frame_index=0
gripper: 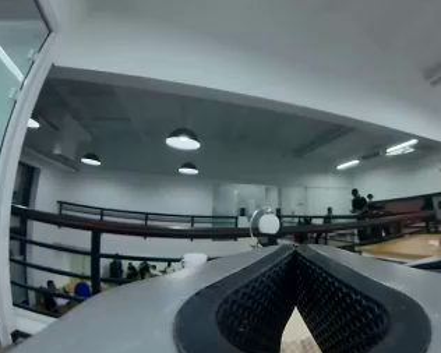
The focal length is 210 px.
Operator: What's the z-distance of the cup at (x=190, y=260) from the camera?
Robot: 3.0 feet
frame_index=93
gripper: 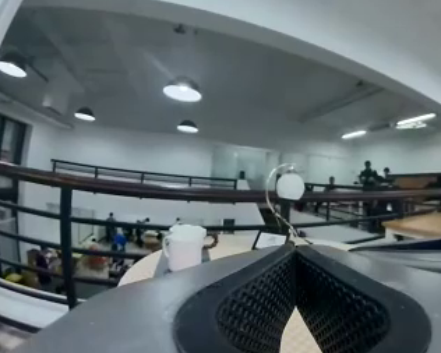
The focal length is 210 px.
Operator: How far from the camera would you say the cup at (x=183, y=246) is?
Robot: 1.8 feet
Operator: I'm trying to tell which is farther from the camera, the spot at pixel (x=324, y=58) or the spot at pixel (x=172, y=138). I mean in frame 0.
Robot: The spot at pixel (x=172, y=138)
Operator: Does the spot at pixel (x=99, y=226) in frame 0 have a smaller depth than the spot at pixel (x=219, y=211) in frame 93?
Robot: Yes
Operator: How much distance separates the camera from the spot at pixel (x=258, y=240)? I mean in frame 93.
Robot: 3.0 feet
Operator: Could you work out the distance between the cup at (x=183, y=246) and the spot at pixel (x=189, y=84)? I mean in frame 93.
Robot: 8.4 feet
